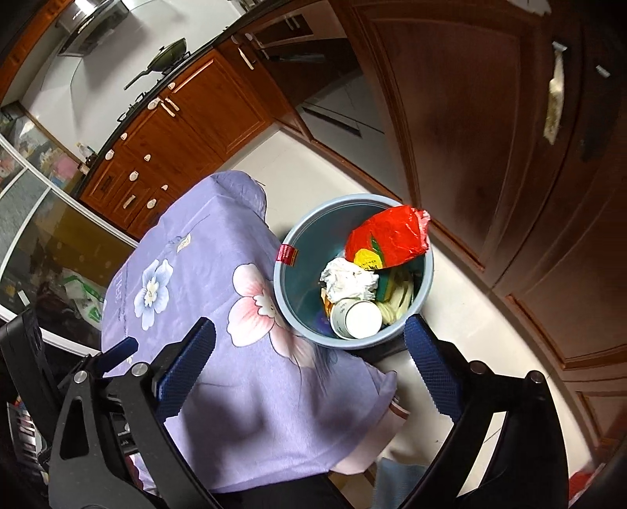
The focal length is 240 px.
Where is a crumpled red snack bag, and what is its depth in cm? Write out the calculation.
Position in the image: (392, 239)
Edge pixels: (376, 213), (400, 265)
Span in pixels = sqrt((400 - 376)**2 + (265 - 213)**2) = 57 px
Physical span ~ 8.1 cm
Depth = focal length * physical span / span in pixels = 240 * 8.1 / 57 = 34.1 cm
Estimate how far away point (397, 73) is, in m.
0.287
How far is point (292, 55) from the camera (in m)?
0.491
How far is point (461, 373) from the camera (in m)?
0.063
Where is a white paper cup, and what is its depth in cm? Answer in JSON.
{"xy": [357, 318], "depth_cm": 30.9}
